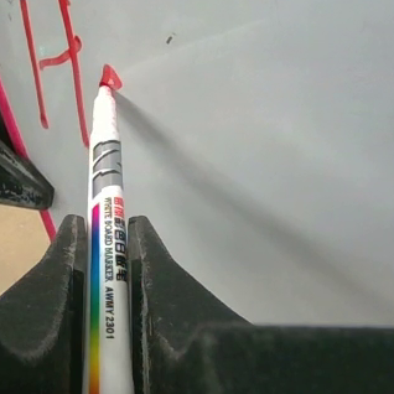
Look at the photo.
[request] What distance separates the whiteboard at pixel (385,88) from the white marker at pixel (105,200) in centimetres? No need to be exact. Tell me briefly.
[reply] Just about 9 centimetres.
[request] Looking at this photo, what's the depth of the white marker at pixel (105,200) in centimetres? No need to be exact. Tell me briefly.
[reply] 14 centimetres from the camera.
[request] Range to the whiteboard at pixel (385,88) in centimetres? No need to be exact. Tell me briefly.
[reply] Approximately 16 centimetres.
